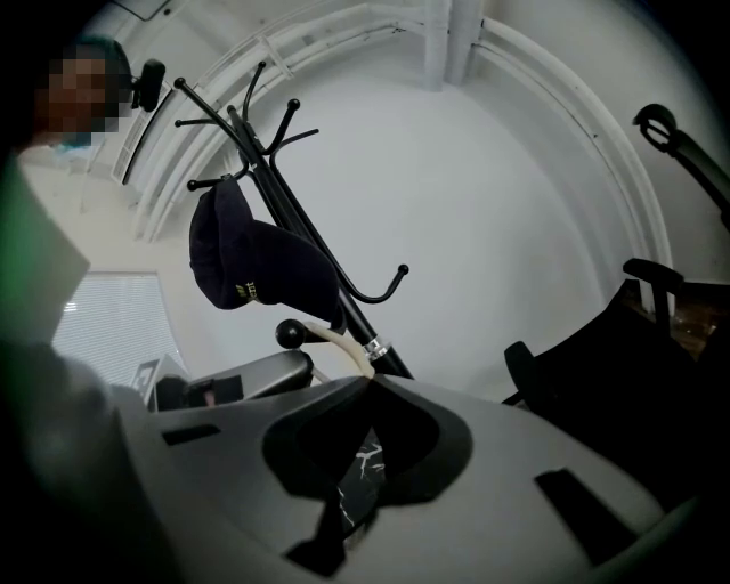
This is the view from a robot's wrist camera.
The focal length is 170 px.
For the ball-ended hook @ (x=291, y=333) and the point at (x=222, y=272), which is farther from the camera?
the point at (x=222, y=272)
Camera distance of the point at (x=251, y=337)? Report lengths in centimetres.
102.0 centimetres
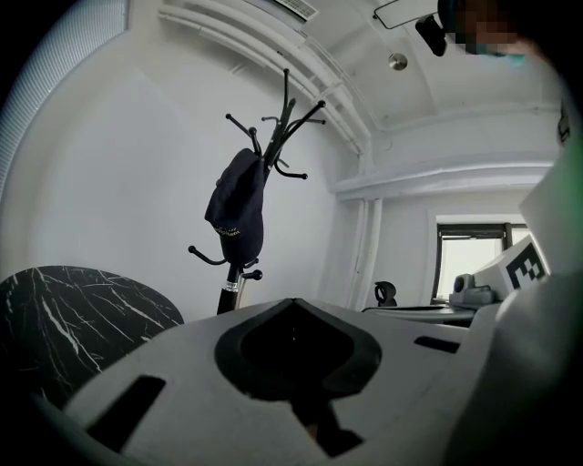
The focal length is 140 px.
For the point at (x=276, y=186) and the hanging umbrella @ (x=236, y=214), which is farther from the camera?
the point at (x=276, y=186)
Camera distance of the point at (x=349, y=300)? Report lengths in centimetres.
132.5 centimetres
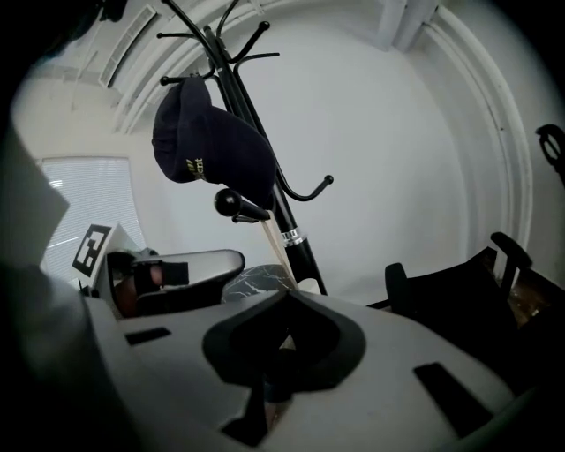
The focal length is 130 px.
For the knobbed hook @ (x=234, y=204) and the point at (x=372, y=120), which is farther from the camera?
the point at (x=372, y=120)
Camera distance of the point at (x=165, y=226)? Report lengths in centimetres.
114.4 centimetres
